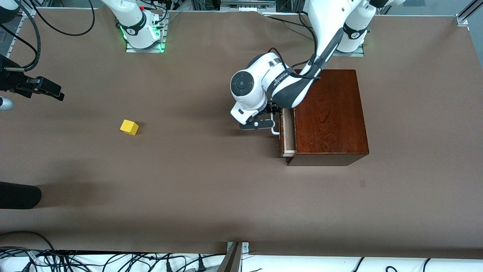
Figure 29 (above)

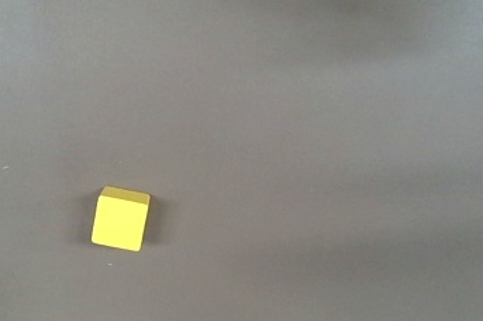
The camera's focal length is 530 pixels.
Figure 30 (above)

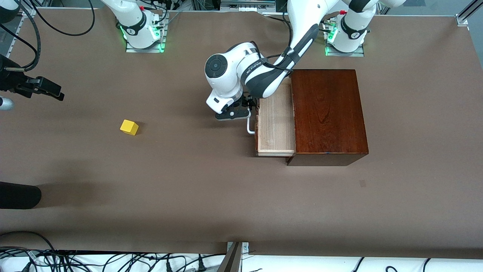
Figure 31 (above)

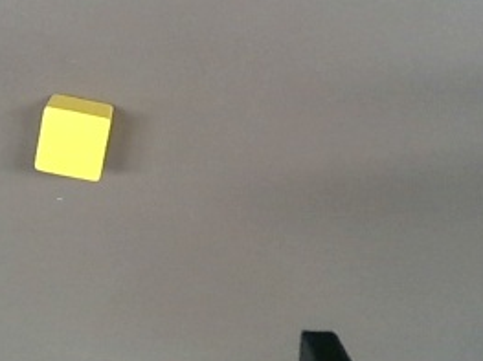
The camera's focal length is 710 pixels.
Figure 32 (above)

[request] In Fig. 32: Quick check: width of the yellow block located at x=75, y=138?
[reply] About 2.0in
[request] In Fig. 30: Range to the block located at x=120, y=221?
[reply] About 20.6in
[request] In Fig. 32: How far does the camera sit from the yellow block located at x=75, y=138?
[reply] About 20.6in
